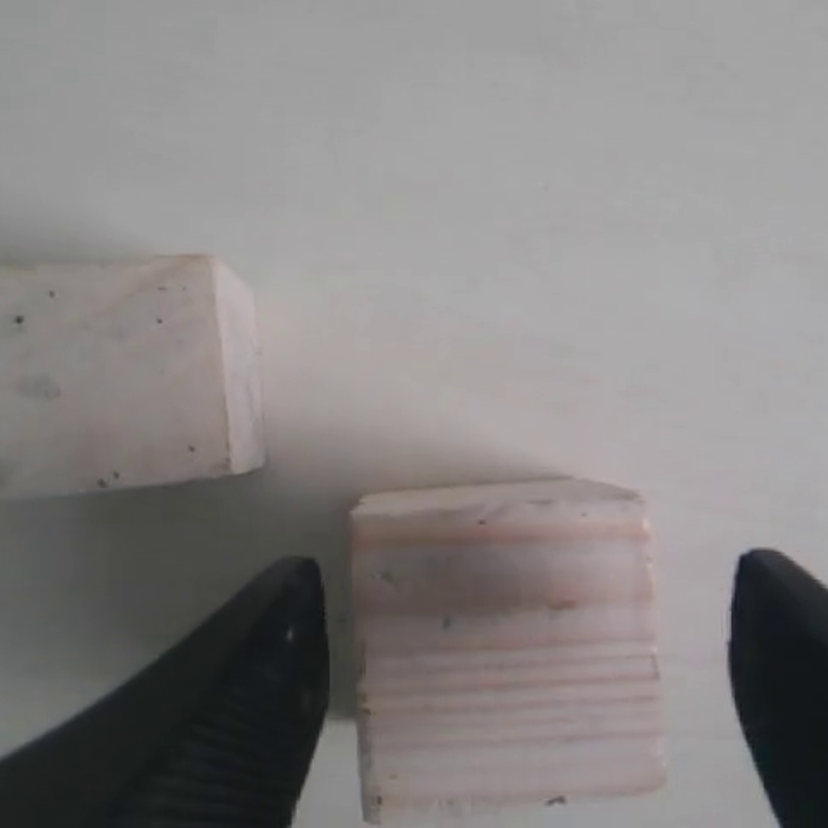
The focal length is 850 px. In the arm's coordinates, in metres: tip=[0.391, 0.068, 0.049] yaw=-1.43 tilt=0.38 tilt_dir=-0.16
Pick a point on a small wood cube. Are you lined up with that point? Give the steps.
Small wood cube: at (116, 375)
Going straight down, the gripper lands at: (511, 588)
Error right in the picture ~ -0.066 m
Error up in the picture ~ 0.034 m
Picture right, in the arm's axes = (cos(yaw), sin(yaw)) = (cos(-1.43), sin(-1.43)) = (0.140, -0.990)
Picture up, in the arm's axes = (-sin(yaw), cos(yaw)) = (0.990, 0.140)
Move = error right * picture right + error up * picture up = -0.066 * (0.140, -0.990) + 0.034 * (0.990, 0.140) = (0.024, 0.070) m
New position = tip + move = (0.391, 0.068) + (0.024, 0.070) = (0.415, 0.138) m
Distance to move = sqrt(0.024**2 + 0.070**2) = 0.074 m
Lined up (within 0.02 m)? 0.074 >= 0.02, so no
